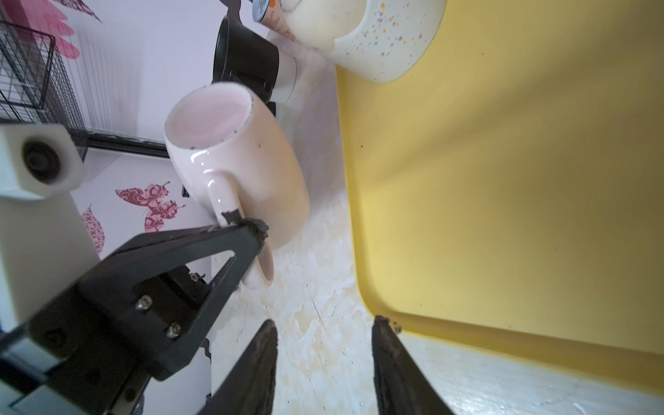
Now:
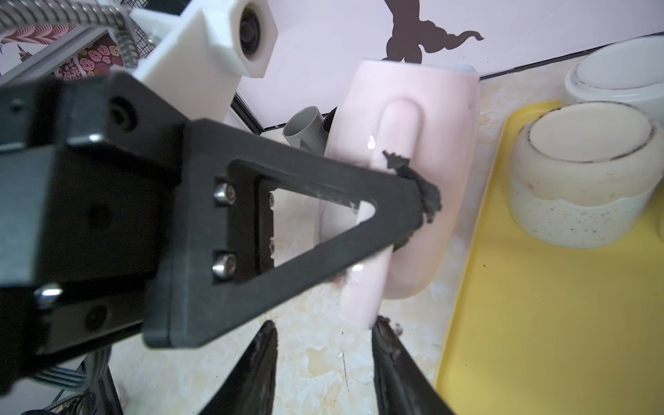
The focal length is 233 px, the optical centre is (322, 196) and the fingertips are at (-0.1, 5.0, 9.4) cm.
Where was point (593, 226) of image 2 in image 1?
[390, 35]
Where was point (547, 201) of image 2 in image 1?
[336, 50]
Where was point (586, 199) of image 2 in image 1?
[346, 21]
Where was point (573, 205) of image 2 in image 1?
[348, 35]
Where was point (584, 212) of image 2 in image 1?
[364, 32]
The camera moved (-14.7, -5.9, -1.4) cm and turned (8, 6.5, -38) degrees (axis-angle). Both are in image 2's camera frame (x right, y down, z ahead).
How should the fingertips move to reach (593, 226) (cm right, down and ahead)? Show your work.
In image 1: (390, 35)
Lens distortion: small
Without the rotation = (390, 35) rotated by (-8, -6.5, 38) degrees = (426, 141)
Disparity in x = 426 - 593 = -167 px
Pixels from centre = 426 - 322 = 104 px
Depth = (focal length * move right - pixels from centre * move ahead) / disparity = (233 * (-14.7) - 104 * (-1.4)) / (-167) = (-3425.1 - (-145.6)) / (-167) = -3279.5 / (-167) = 19.6 cm
Right of the camera ≈ 22.9 cm
Down from the camera ≈ 2.3 cm
Offset = (right, down, depth) - fingertips = (22.9, 2.3, 19.6) - (-0.1, 5.0, 9.4) = (23.0, -2.7, 10.2) cm
If I closed now, would that point be between the fingertips? no
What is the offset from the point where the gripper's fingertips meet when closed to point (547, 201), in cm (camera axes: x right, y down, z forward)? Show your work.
In image 1: (336, 50)
Lens distortion: small
Without the rotation = (336, 50) rotated by (-8, -6.5, 38) degrees = (381, 120)
Disparity in x = 381 - 547 = -166 px
Pixels from centre = 381 - 322 = 59 px
Depth = (focal length * move right - pixels from centre * move ahead) / disparity = (233 * (-14.7) - 59 * (-1.4)) / (-166) = (-3425.1 - (-82.6)) / (-166) = -3342.5 / (-166) = 20.1 cm
Right of the camera = (x - centre x) * depth / focal length = (547 - 322) * 20.1 / 233 = 19.4 cm
Down from the camera = (y - centre y) * depth / focal length = (201 - 196) * 20.1 / 233 = 0.4 cm
Offset = (right, down, depth) - fingertips = (19.4, 0.4, 20.1) - (-0.1, 5.0, 9.4) = (19.5, -4.6, 10.7) cm
If I closed now, would that point be between the fingertips? no
